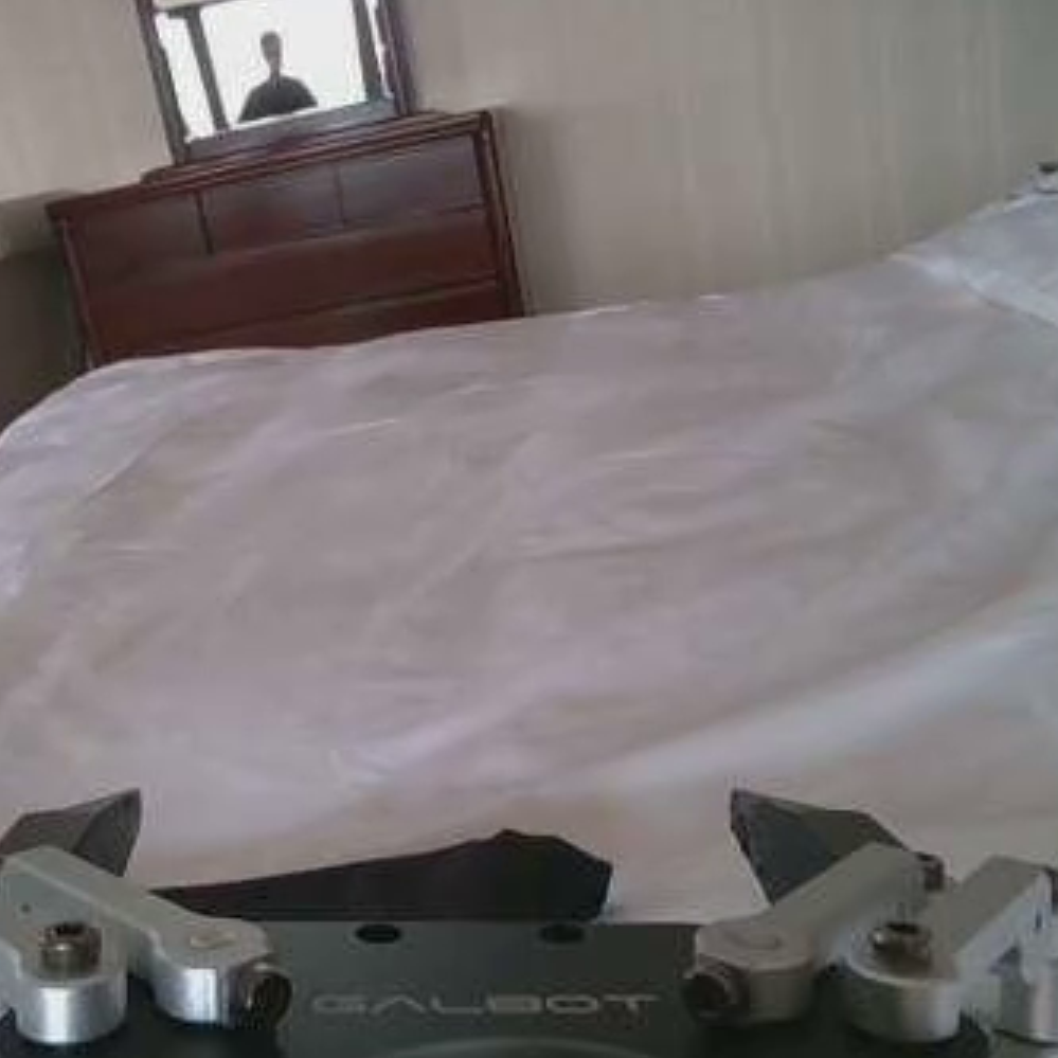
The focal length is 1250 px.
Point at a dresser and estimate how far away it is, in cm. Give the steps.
Location: (370, 233)
Edges: (75, 278), (507, 209)
Size in pixels = sqrt((507 - 75)**2 + (278 - 209)**2) = 437 px
Physical size ~ 113.6 cm
Distance = focal length * physical size / size in pixels = 1250 * 113.6 / 437 = 324.9 cm
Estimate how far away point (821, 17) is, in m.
3.24
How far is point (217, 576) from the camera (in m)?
0.85
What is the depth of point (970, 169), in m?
3.31
